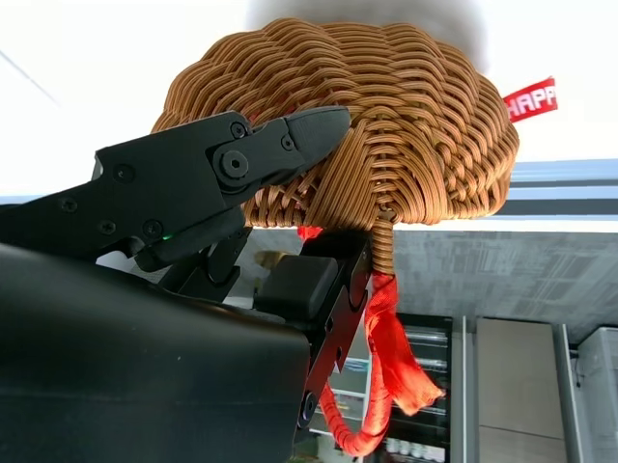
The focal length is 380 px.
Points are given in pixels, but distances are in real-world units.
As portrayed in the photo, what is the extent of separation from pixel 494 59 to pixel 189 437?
250mm

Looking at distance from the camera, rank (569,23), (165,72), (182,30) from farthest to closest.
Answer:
(165,72), (182,30), (569,23)

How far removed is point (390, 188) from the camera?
0.493 ft

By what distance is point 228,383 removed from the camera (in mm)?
74

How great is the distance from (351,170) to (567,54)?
169mm

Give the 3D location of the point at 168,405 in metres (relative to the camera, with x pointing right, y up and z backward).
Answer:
(-0.025, -0.030, -0.066)

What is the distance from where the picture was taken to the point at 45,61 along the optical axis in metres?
0.30

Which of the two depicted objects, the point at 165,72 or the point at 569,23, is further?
the point at 165,72

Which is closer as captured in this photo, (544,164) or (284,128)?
(284,128)

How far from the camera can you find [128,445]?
0.06 metres

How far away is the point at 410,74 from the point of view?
15.0 cm

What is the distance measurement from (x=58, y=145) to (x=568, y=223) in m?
0.53

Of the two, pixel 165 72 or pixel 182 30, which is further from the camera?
pixel 165 72

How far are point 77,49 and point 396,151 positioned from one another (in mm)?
268

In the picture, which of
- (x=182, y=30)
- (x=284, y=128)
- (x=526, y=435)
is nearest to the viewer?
(x=284, y=128)

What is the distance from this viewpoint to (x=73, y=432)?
2.21 inches

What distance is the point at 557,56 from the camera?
0.717 ft

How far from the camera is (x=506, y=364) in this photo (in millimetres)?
2613

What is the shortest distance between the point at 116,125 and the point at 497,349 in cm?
291.6

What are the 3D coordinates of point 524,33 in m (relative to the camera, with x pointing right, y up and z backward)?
(0.119, 0.112, -0.210)

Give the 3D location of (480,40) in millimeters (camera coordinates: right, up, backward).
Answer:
(98, 112, -218)

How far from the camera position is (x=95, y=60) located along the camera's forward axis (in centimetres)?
28.7

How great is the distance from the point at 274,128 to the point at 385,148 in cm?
5.8
